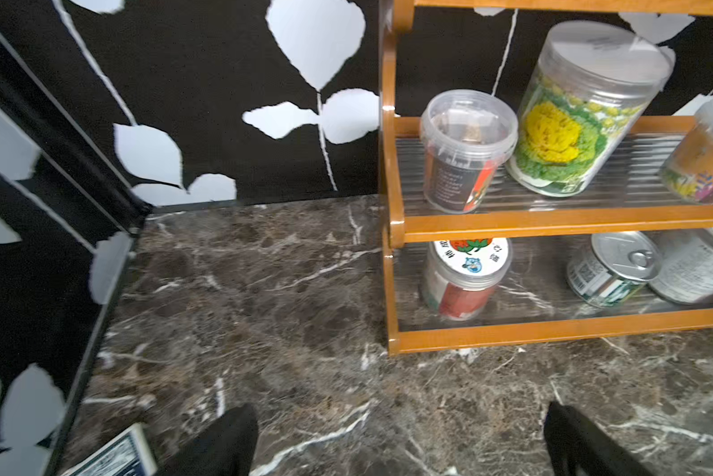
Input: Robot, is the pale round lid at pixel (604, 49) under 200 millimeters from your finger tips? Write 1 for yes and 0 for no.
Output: 0
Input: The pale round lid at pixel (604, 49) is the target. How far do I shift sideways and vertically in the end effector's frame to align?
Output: 140 millimeters to the right, 109 millimeters up
